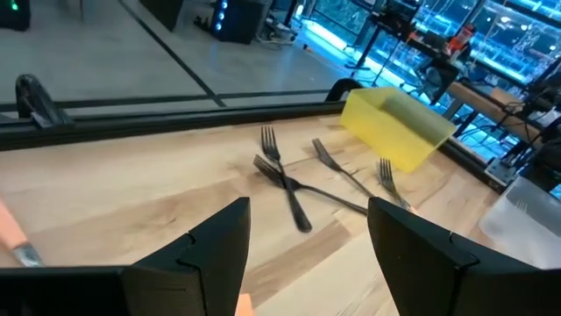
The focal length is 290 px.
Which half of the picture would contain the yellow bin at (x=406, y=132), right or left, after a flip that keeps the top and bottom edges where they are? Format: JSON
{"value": "left"}
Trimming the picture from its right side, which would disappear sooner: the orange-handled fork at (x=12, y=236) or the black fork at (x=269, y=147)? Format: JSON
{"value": "the black fork"}
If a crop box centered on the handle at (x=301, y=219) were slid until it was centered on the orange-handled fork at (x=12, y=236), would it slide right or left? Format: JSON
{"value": "left"}
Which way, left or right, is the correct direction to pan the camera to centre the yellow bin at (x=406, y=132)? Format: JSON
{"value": "right"}
